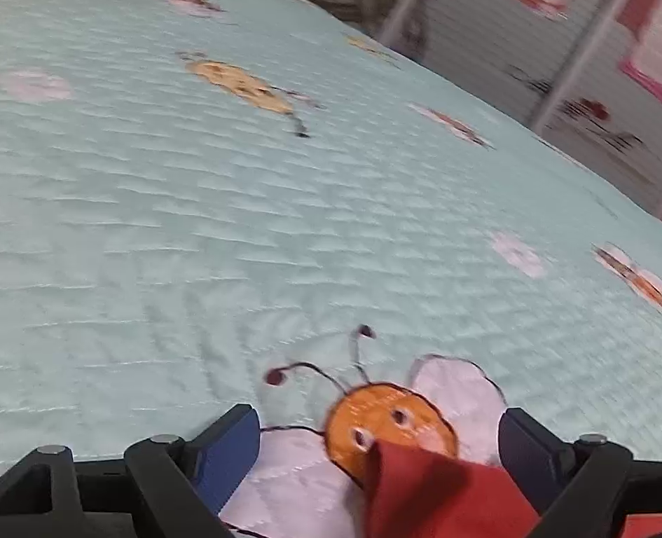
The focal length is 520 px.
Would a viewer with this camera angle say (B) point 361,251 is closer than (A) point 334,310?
No

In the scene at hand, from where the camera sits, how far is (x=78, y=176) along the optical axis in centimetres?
22.0

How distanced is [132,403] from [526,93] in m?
2.04

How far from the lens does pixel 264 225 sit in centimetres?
26.1

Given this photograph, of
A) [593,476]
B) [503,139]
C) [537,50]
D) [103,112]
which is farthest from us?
[537,50]

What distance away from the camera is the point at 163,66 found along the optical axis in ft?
1.26

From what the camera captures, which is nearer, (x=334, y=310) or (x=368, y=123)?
(x=334, y=310)

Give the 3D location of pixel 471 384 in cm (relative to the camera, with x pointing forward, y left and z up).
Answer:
(23.1, -6.4, -5.4)

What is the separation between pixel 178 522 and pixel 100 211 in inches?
6.69

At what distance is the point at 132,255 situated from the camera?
0.20m

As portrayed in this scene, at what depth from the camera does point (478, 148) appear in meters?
0.64

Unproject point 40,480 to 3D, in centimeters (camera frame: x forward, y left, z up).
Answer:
(8.4, 5.7, -4.0)

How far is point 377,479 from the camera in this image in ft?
0.51

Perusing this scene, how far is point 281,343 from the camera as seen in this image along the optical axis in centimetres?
19.8

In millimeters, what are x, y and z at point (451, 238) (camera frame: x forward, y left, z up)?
(363, -85, 22)

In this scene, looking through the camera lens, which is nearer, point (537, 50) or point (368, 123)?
point (368, 123)

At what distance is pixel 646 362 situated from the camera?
0.36 meters

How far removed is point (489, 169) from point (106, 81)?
0.44 meters

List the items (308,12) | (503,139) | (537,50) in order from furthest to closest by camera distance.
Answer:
(537,50)
(308,12)
(503,139)

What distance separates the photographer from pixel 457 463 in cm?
17.2

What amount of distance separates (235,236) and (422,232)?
5.87 inches

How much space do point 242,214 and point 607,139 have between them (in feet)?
6.63

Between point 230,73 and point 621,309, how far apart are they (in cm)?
41.5
